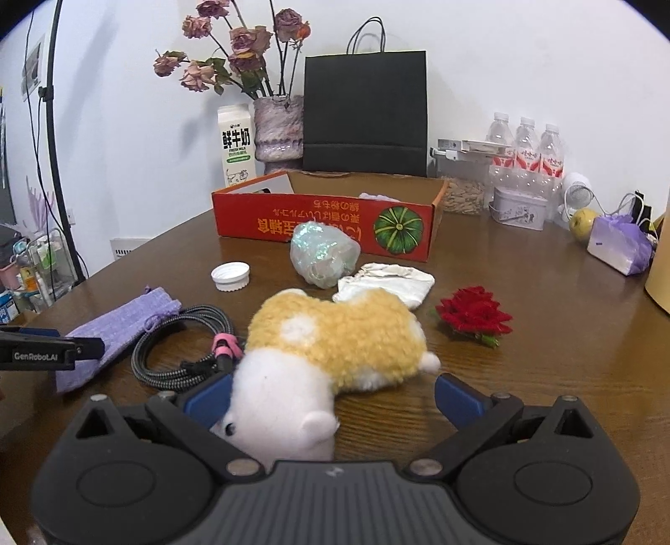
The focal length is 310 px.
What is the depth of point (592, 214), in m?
0.411
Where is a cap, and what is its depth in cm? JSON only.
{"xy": [230, 276], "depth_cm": 30.2}
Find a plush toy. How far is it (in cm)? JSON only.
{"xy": [331, 331], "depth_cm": 14.0}
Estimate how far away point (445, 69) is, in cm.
50.0
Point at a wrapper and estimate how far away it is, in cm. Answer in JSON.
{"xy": [323, 256], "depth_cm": 27.8}
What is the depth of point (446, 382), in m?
0.121
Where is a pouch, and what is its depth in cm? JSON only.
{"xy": [117, 327], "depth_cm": 23.1}
